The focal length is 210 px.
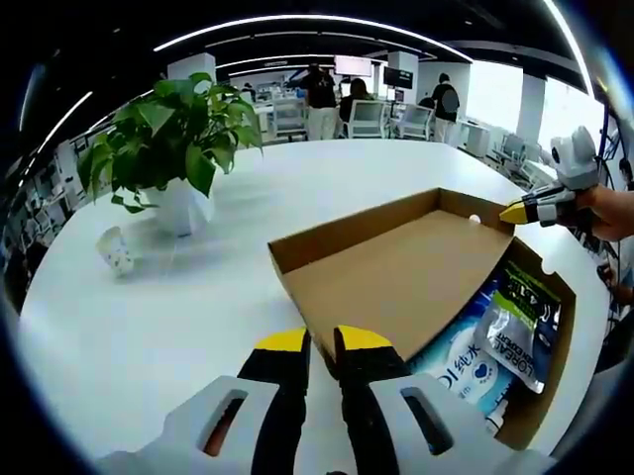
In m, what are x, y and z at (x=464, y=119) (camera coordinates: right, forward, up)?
(3.382, 3.648, 2.837)

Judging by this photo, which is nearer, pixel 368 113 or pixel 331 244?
pixel 331 244

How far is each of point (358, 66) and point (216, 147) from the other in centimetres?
331.3

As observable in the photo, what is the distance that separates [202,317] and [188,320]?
0.91 inches

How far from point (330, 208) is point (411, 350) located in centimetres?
33.3

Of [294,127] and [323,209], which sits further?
[294,127]

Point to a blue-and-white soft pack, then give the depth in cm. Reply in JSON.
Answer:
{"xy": [456, 361], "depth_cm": 14.0}

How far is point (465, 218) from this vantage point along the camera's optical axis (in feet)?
0.914

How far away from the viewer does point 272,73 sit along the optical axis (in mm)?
4526

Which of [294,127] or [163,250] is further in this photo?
[294,127]

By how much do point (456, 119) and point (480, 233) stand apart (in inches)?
148.42

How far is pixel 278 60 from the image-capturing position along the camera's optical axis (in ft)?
14.080

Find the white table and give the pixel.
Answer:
(149, 327)

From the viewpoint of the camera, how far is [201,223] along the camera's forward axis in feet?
1.203

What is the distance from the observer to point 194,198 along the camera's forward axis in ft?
1.070

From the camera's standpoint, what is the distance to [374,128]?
242.0 centimetres

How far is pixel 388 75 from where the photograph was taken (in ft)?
8.855

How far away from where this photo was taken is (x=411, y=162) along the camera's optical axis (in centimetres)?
65.3

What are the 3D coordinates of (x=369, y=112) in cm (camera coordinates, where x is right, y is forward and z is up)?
(54.9, 224.0, 154.1)
